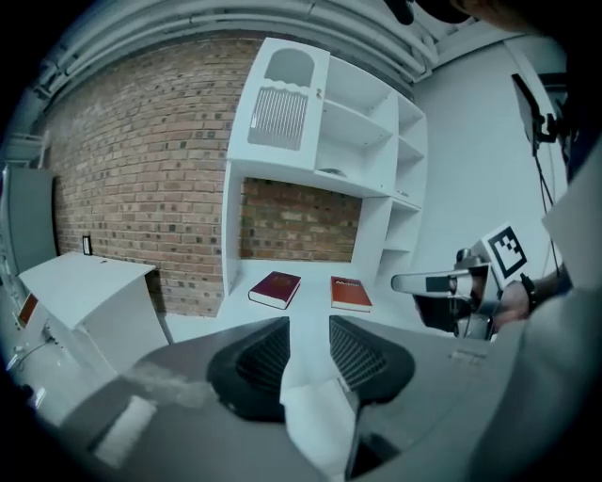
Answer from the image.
camera to point (199, 168) distance pls
Roughly is fine. Spell it out. sixty centimetres
Is point (337, 353) more than 20 centimetres from where the picture was taken? (yes/no) no
Between point (195, 252) and point (291, 176), which is at greater depth? point (195, 252)
Camera distance of point (351, 177)? Roughly is fine. Spell it out. seventy-six centimetres
How far back from the lens is point (372, 301)? Roughly is fine. Spell it out. sixty-one centimetres
Judging from the image, how far is point (337, 353) from point (351, 177)? Roughly is fine. Spell it out. eighty-six centimetres
From the camera, how far is point (420, 180)? Roughly is fine. Spell it out. sixty-five centimetres
